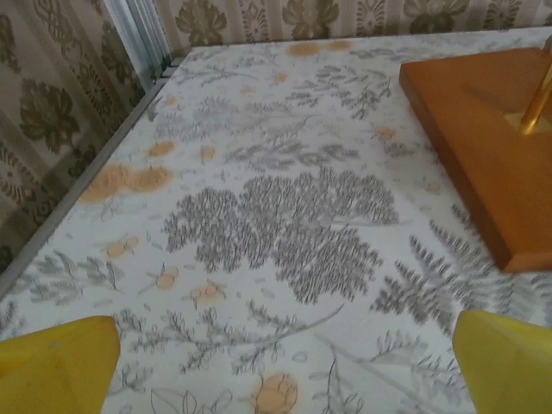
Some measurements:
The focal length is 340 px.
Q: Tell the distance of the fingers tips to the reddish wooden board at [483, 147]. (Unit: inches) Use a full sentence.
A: The reddish wooden board at [483, 147] sits 7.7 inches from the gripper's fingertips.
